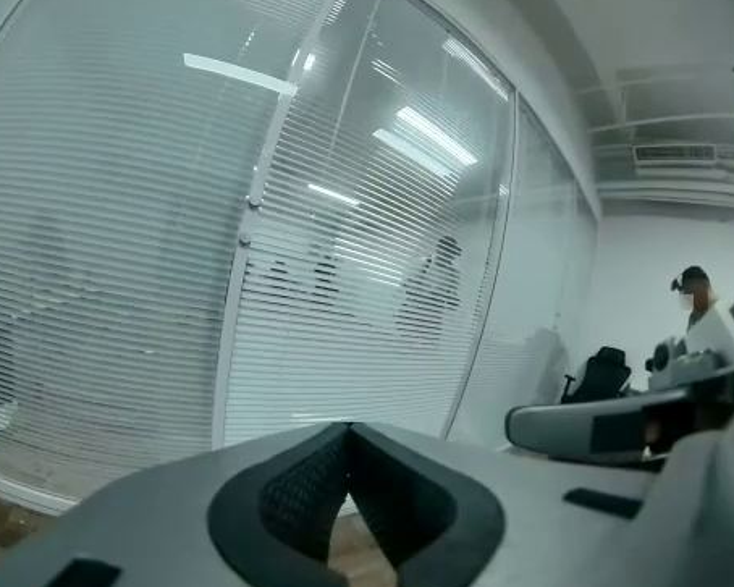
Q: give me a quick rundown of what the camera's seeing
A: It's an office-type space with a glass partition covered by horizontal slats, and ceiling lights showing in the glass. On the right there's a person in dark headgear near some pale equipment, plus a black office chair by a white wall. The gripper's dark-lined jaws fill the bottom of the frame.
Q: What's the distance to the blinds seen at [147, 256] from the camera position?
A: 50.4 centimetres.
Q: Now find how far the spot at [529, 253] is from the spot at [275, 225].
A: 158.8 centimetres.
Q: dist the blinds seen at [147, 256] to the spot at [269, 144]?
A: 46.6 centimetres.
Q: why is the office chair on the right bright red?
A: It's not red, it's black.
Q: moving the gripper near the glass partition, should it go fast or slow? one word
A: Slow
